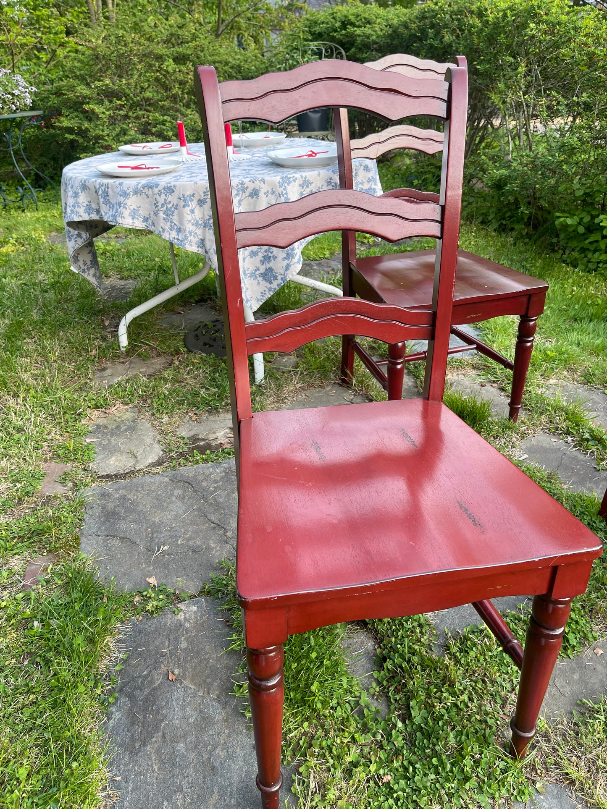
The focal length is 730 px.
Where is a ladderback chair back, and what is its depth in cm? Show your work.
Position in the image: (334, 205)
Endpoints: (250, 416), (344, 63)
Apparent size = √((344 − 250)² + (416 − 63)²) = 365 px
Physical size ≈ 60.9 cm
Distance = focal length × physical size ÷ apparent size = 730 × 60.9 ÷ 365 = 121.8 cm
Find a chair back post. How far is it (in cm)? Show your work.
Position in the image: (223, 244)
Endpoints: (207, 66), (236, 467)
Apparent size = √((236 − 207)² + (467 − 66)²) = 402 px
Physical size ≈ 65.5 cm
Distance = focal length × physical size ÷ apparent size = 730 × 65.5 ÷ 402 = 118.9 cm
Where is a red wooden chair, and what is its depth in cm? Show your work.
Position in the image: (417, 267)
Endpoints: (368, 63), (514, 419)
Apparent size = √((514 − 368)² + (419 − 63)²) = 385 px
Physical size ≈ 96.6 cm
Distance = focal length × physical size ÷ apparent size = 730 × 96.6 ÷ 385 = 183.2 cm
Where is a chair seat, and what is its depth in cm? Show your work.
Position in the image: (385, 502)
Endpoints: (240, 496), (595, 538)
Apparent size = √((595 − 240)² + (538 − 496)²) = 357 px
Physical size ≈ 53.8 cm
Distance = focal length × physical size ÷ apparent size = 730 × 53.8 ÷ 357 = 110.0 cm
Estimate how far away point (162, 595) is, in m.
1.489
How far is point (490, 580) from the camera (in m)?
1.022
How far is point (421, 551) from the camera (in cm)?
101.4
